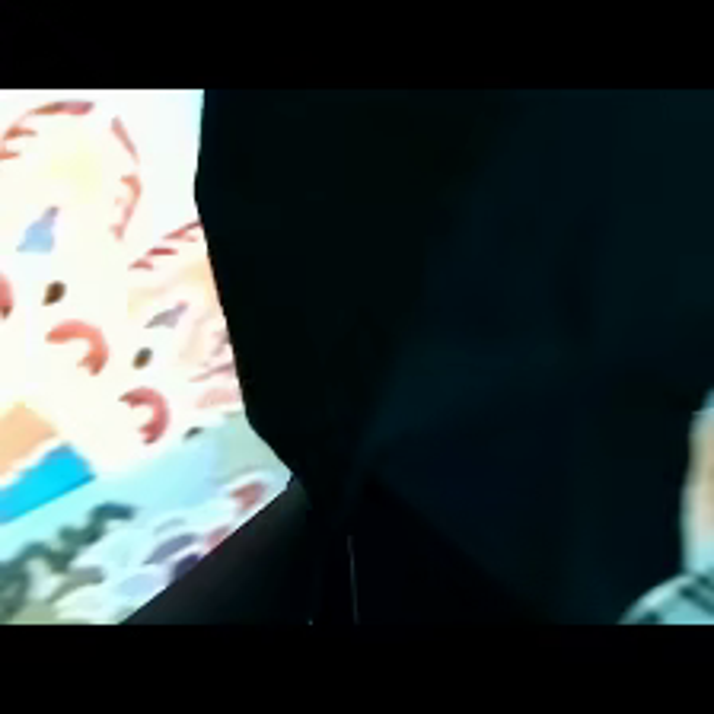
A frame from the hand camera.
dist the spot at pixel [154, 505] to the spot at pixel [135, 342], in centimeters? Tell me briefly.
Somewhere around 5.5cm.
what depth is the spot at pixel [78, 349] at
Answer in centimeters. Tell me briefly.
22.7cm from the camera.
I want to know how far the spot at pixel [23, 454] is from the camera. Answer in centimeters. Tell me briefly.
22.7cm.
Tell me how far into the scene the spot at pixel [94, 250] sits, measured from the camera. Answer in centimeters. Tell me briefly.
About 21.9cm from the camera.
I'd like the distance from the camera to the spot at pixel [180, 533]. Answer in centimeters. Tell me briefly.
Roughly 25.5cm.
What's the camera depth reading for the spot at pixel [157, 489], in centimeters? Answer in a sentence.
It's about 24.7cm away.
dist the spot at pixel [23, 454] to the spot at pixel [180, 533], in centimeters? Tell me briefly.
Approximately 5.8cm.
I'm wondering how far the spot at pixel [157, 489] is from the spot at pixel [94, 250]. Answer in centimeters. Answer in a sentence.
That's roughly 7.9cm.
